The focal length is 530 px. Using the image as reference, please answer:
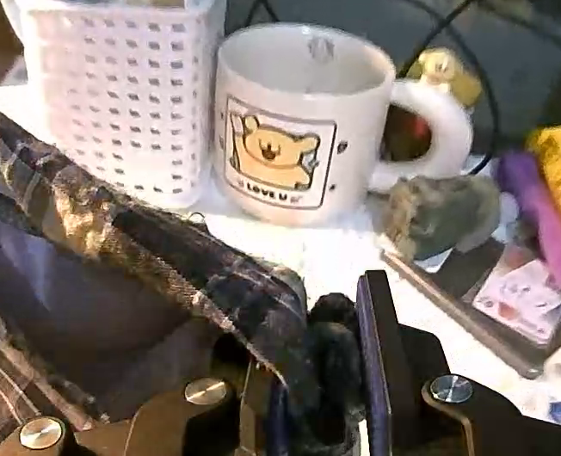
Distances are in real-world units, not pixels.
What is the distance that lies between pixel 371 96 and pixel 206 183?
0.330ft

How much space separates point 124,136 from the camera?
25.8cm

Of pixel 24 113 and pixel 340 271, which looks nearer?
pixel 340 271

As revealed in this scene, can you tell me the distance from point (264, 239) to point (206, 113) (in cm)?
7.2

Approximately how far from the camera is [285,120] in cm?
24.9

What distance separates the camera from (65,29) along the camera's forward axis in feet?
0.72

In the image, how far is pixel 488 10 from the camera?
1.143 feet

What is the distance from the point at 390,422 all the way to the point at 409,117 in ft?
0.75

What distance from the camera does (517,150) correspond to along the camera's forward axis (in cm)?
31.6

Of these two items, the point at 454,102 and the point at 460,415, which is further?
the point at 454,102

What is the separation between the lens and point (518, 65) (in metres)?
0.37

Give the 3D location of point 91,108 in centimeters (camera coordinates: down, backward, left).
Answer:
(-5.7, -24.8, 9.5)

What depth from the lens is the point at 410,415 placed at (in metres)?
0.08

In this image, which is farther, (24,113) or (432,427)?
(24,113)

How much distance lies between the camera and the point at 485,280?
0.25 meters

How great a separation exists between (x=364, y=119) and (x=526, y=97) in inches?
7.72

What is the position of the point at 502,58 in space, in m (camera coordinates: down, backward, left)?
(-0.126, -0.364, -0.169)

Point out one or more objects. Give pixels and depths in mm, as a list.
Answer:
- white perforated plastic basket [120, 90]: 240 mm
- white tabletop [323, 245]: 278 mm
